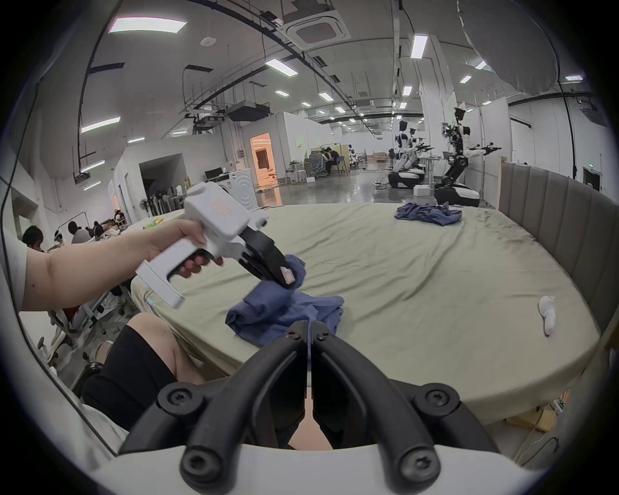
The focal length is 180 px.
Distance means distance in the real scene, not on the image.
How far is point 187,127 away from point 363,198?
24.422 ft

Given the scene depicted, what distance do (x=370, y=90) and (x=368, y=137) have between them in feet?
7.53

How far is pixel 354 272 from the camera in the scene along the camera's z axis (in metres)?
0.51

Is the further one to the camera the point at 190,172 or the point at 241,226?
the point at 190,172

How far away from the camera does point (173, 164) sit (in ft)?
17.87

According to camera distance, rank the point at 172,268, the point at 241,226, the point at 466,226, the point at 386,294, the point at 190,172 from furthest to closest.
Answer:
the point at 190,172, the point at 466,226, the point at 386,294, the point at 241,226, the point at 172,268

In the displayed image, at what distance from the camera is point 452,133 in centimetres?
169.6

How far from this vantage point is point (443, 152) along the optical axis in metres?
2.74

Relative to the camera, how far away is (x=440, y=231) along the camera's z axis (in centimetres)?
66.0

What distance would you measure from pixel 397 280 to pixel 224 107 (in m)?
8.84

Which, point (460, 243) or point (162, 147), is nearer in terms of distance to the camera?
point (460, 243)

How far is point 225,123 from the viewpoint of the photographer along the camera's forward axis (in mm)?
6271

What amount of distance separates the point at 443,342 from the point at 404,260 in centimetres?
29.8

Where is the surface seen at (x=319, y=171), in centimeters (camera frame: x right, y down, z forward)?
(40.5, -302.6, 688.0)

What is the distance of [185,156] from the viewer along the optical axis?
5.52m

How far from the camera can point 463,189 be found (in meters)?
1.90

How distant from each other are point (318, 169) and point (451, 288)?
7.20m

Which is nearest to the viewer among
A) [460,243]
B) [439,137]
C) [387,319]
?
[387,319]

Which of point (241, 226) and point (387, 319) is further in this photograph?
point (387, 319)

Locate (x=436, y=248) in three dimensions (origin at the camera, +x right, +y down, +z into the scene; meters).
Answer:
(0.447, 0.004, 0.546)

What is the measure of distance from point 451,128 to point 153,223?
3809mm

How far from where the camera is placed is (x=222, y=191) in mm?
287

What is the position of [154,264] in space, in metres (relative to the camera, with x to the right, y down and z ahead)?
(-0.225, 0.024, 0.203)
